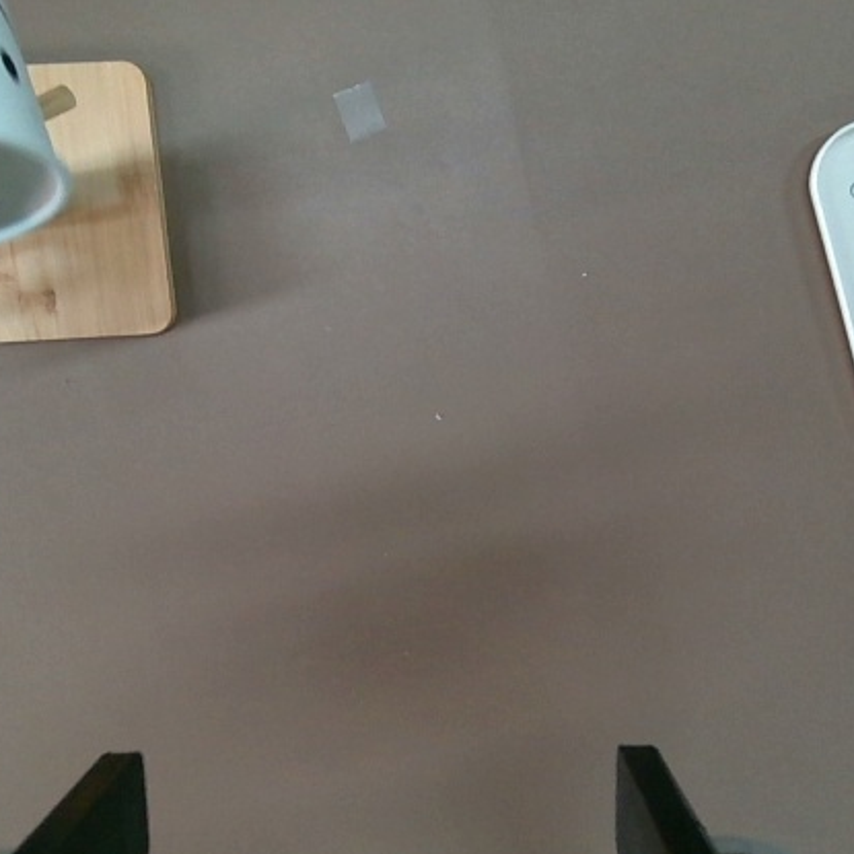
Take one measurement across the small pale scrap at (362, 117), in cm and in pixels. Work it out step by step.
Real size ≈ 3.2 cm
Endpoints: (350, 87), (370, 137)
Apparent size = √((370 - 350)² + (137 - 87)²) = 54 px
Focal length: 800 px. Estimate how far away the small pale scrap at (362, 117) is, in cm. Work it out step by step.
Depth = focal length · real size / apparent size = 800 · 3.2 / 54 = 47.4 cm
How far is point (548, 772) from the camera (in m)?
0.58
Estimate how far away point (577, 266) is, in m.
0.51
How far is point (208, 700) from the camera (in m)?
0.56
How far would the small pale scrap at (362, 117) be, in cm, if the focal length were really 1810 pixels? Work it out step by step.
Depth = focal length · real size / apparent size = 1810 · 3.2 / 54 = 107.3 cm
